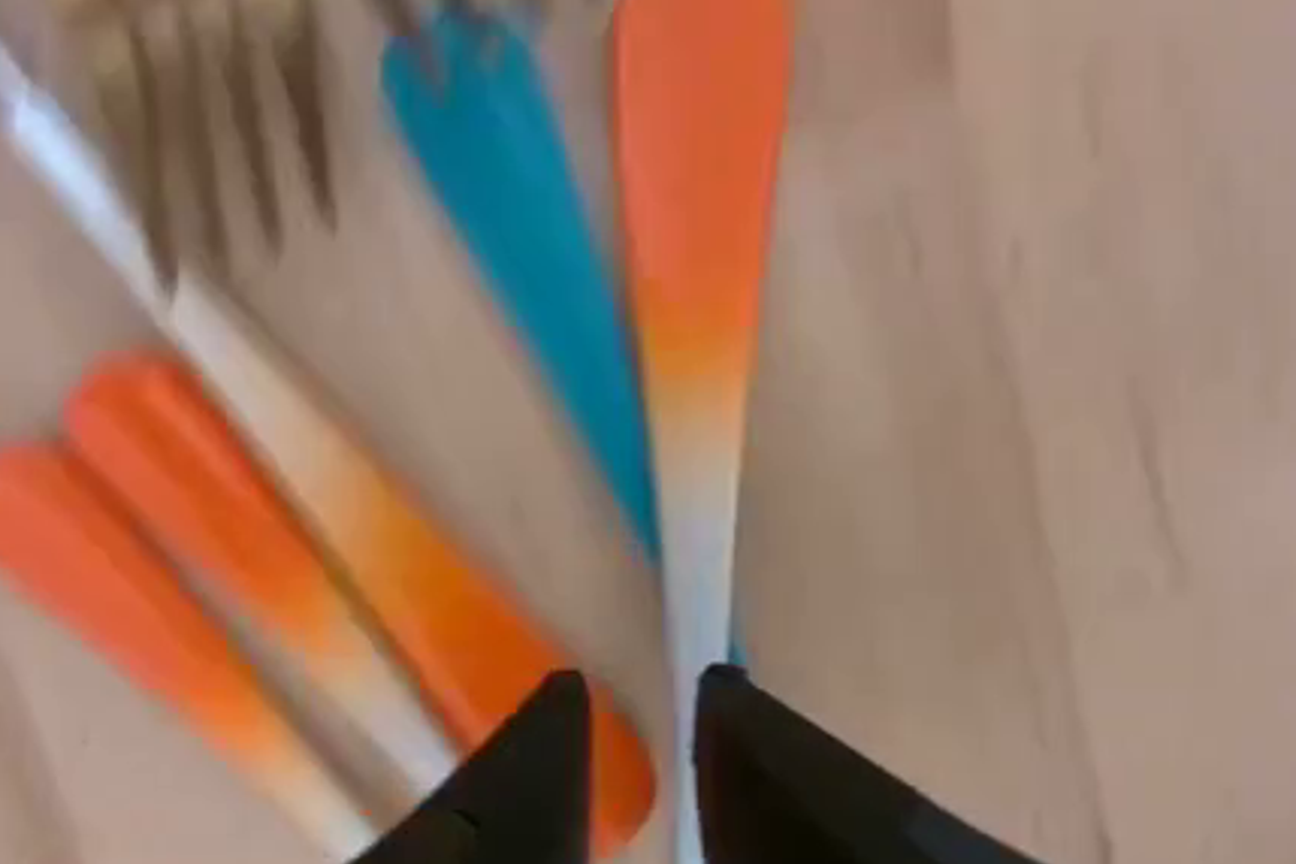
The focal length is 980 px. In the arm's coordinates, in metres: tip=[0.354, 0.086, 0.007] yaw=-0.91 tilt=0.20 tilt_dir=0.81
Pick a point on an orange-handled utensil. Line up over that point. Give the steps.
Orange-handled utensil: pixel (37, 515)
Going straight down, the gripper lands at: (646, 662)
Offset right in the image ≈ -0.074 m
Offset up in the image ≈ 0.020 m
Image right, in the arm's axes = (cos(yaw), sin(yaw)) = (cos(-0.91), sin(-0.91)) = (0.614, -0.790)
Image up, in the arm's axes = (-sin(yaw), cos(yaw)) = (0.790, 0.614)
Move = offset right * image right + offset up * image up = -0.074 * (0.614, -0.790) + 0.020 * (0.790, 0.614) = (-0.030, 0.071) m
Goal = tip + move = (0.354, 0.086) + (-0.030, 0.071) = (0.324, 0.157) m
Length of the move = sqrt((-0.030)^2 + 0.071^2) = 0.077 m
Lined up to begin with (within 0.02 m)? 0.077 >= 0.02, so no
